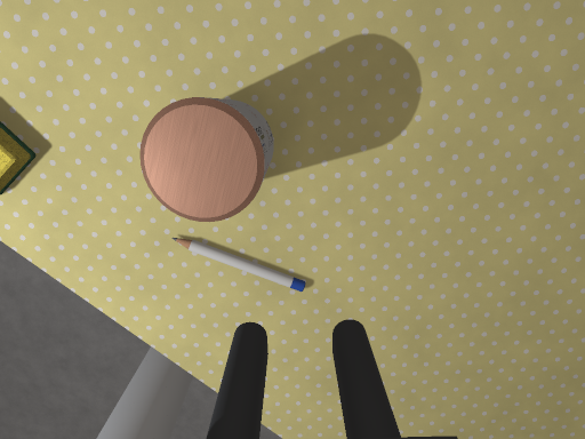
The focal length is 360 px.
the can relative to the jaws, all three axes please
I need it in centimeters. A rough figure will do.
5 cm to the left, then 6 cm up, then 9 cm forward
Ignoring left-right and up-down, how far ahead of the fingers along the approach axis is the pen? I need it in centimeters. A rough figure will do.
19 cm
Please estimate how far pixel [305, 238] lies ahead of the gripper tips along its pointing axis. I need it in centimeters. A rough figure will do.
20 cm
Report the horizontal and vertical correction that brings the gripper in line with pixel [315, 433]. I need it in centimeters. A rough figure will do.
2 cm to the right, then 26 cm down
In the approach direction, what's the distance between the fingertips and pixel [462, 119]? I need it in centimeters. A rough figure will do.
20 cm
